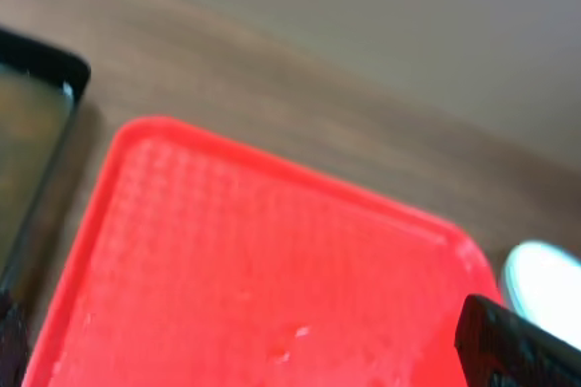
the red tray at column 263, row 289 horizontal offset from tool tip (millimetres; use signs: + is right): +17
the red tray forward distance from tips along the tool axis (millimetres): 187
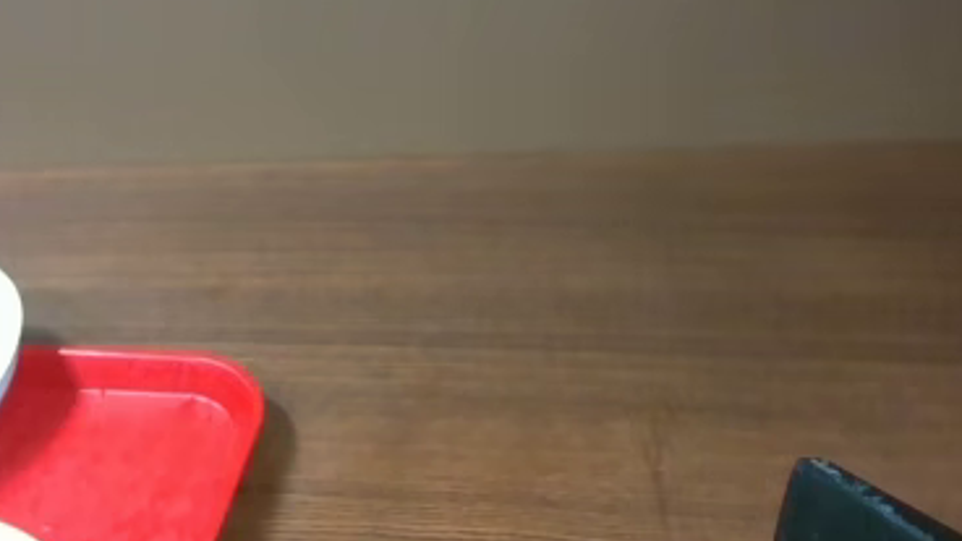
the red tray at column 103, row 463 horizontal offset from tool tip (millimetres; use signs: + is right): -114
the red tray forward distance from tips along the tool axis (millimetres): 202
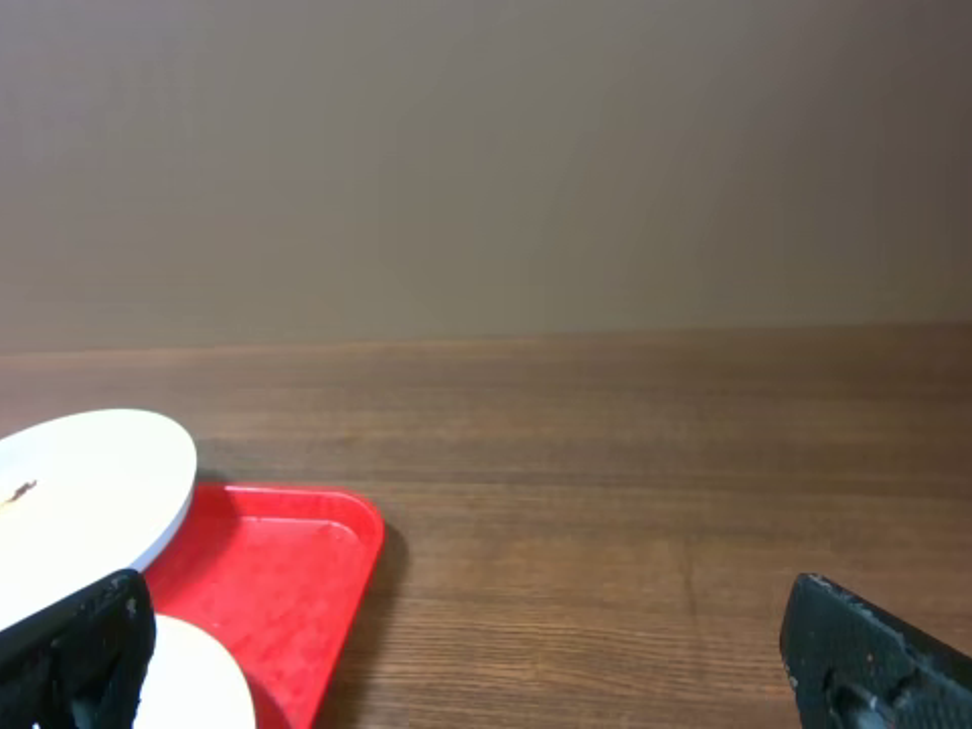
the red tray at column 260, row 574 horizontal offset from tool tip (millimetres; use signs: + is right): -115
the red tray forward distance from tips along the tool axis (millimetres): 204
